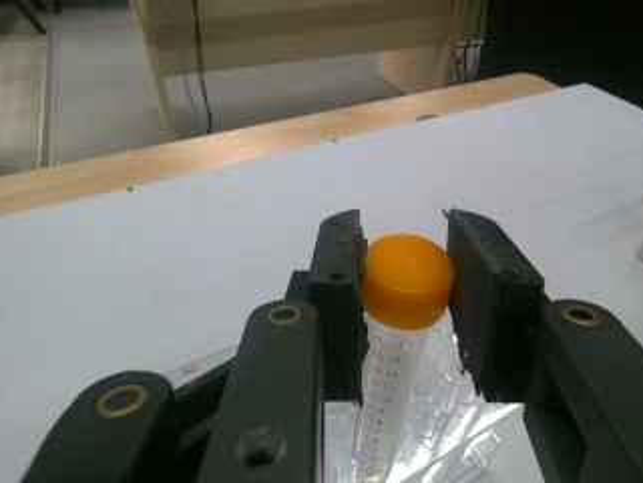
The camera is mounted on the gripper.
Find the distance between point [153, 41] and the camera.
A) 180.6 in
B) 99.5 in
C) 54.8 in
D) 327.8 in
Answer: C) 54.8 in
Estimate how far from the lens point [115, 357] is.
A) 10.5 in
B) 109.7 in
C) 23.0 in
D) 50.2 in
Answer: A) 10.5 in
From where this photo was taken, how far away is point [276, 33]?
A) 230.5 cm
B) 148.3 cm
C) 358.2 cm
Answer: B) 148.3 cm
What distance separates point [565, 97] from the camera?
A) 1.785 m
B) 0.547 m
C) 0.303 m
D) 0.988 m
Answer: B) 0.547 m
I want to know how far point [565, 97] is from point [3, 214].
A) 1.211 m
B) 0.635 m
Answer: B) 0.635 m
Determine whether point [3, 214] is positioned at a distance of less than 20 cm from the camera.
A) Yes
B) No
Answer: B) No
